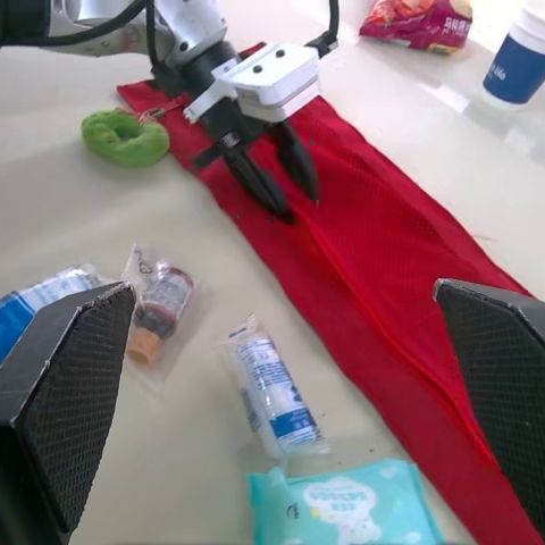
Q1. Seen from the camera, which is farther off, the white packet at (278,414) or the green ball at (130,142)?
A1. The green ball lies farther out.

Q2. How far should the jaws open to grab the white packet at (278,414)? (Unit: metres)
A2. 0.033 m

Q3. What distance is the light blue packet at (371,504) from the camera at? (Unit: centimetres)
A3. Approximately 23.0 cm.

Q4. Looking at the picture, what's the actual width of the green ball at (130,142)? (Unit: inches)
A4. Probably around 3.0 in.

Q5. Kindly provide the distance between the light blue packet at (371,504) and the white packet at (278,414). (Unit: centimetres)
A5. My estimate is 6.7 cm.

